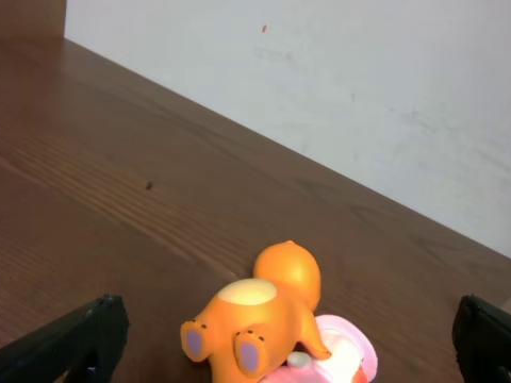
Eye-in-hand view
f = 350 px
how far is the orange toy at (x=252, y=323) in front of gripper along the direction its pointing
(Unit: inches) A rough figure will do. 3 inches.
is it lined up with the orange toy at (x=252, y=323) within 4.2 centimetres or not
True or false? False.
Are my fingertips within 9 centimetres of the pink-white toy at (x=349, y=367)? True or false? False.
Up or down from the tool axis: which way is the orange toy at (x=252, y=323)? Down.
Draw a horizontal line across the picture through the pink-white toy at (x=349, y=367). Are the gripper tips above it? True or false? True.
